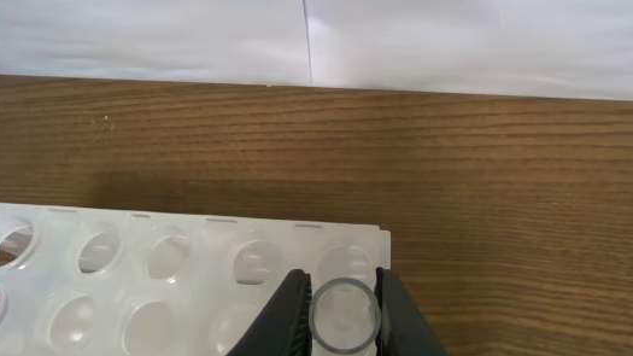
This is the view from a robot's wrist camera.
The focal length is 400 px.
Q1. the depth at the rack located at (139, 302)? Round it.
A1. 5 inches.

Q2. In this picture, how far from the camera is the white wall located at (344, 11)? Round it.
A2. 9 inches.

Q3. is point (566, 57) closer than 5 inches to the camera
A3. No.

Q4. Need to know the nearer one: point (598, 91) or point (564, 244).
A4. Point (564, 244).

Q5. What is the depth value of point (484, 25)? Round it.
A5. 9 inches.

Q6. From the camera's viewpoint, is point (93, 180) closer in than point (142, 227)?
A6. No.

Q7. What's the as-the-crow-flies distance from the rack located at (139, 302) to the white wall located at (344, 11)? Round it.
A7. 8 inches.

